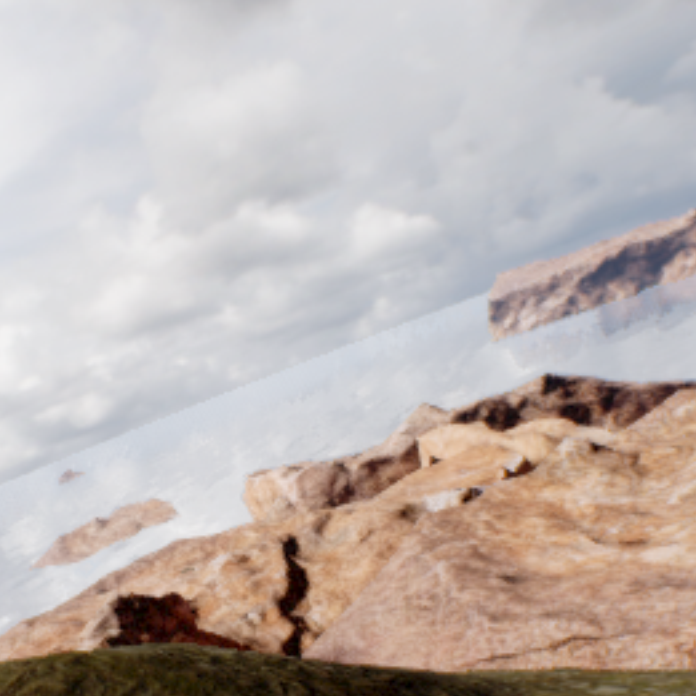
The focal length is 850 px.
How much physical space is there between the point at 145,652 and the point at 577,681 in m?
15.9

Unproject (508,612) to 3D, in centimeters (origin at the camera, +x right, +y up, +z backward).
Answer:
(679, -1172, -3688)

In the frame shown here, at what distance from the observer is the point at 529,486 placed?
5781 centimetres

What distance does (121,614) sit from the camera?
33.9 meters

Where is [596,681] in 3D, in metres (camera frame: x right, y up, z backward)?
(8.06, -11.21, -28.09)

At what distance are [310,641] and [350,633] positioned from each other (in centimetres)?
521

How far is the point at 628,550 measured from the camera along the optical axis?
1683 inches

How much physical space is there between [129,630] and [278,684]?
16.3 metres

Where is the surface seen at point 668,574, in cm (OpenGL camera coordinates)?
(1250, -945, -3530)

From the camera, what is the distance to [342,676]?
20.8m

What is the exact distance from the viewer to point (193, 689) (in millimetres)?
17523

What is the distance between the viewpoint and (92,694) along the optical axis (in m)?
16.5

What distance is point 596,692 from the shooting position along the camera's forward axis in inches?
1027

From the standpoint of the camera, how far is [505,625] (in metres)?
35.7

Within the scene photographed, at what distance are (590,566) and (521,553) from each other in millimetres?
4330

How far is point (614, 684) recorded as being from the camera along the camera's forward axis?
1073 inches

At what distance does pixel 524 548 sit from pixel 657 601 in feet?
43.8
